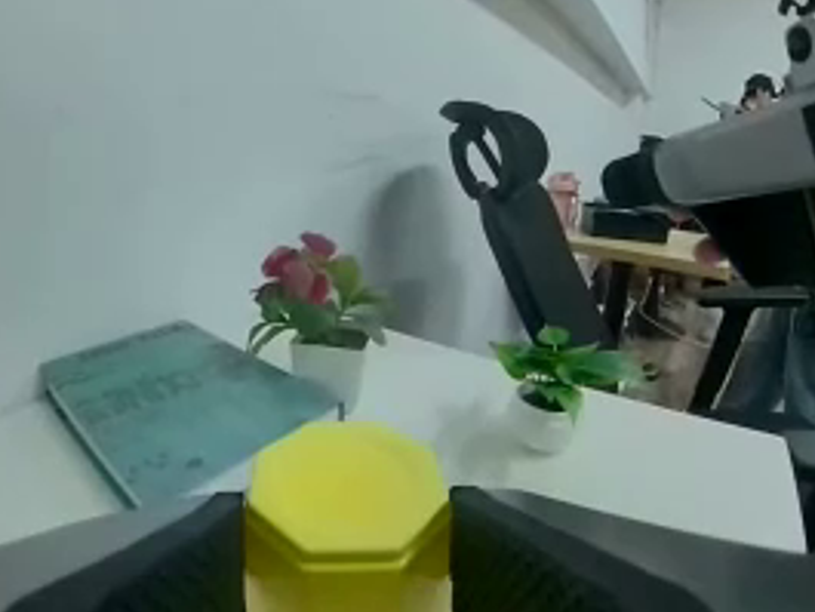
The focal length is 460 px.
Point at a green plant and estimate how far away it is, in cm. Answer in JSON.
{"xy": [552, 370], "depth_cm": 31.8}
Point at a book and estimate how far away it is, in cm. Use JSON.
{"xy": [170, 407], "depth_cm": 34.7}
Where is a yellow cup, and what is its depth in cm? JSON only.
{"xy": [373, 588], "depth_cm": 8.4}
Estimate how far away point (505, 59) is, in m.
1.165
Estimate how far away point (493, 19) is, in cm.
106.3
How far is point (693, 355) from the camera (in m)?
2.190
